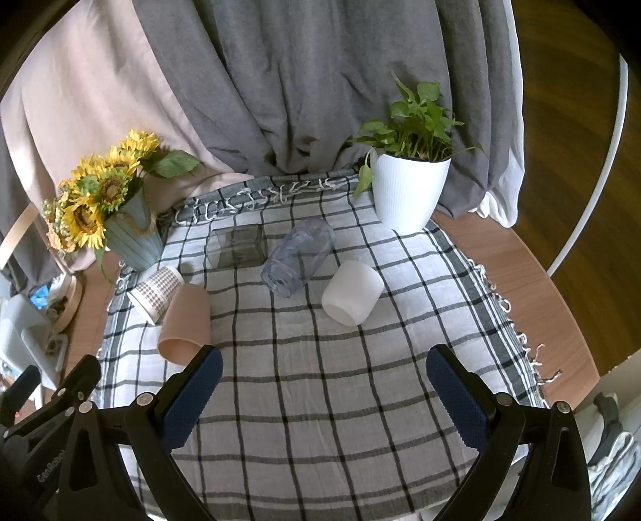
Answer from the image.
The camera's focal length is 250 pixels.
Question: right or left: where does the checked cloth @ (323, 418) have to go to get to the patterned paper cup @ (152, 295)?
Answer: Left

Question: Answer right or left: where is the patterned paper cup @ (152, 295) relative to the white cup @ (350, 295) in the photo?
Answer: Left

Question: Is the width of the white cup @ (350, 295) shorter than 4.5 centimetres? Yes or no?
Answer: No

